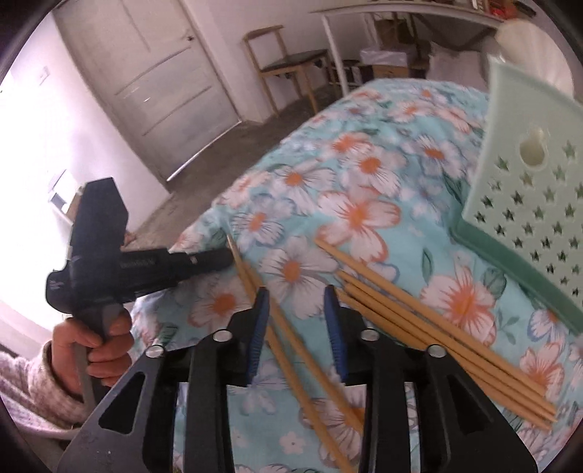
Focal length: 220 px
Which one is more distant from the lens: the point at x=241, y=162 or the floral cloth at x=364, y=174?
point at x=241, y=162
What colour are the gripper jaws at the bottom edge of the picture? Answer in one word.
black
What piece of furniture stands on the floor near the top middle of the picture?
a wooden chair
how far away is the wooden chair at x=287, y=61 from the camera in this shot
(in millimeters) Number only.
1143
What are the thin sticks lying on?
a light blue floral cloth
